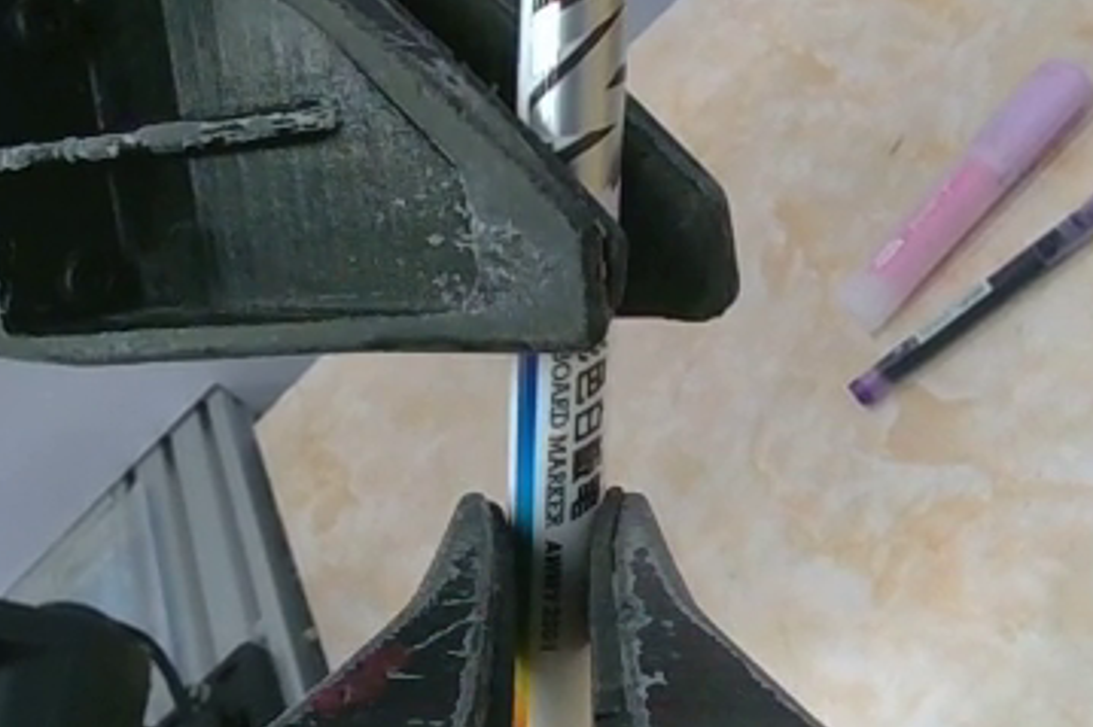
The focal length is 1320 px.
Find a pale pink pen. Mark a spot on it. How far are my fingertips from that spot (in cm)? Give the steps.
Where the fingertips would meet: pixel (568, 522), depth: about 14.9 cm
Pale pink pen: pixel (1045, 104), depth: about 45.6 cm
Forward = object depth - fingertip depth = 45.6 - 14.9 = 30.7 cm
Right of the fingertips: about 15.7 cm
Down from the fingertips: about -10.2 cm
Straight-line distance = sqrt(forward^2 + right^2 + down^2) = sqrt(30.7^2 + 15.7^2 + (-10.2)^2) = 36.0 cm
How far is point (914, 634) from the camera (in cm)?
39.1
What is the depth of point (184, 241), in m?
0.15
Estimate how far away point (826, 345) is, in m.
0.48
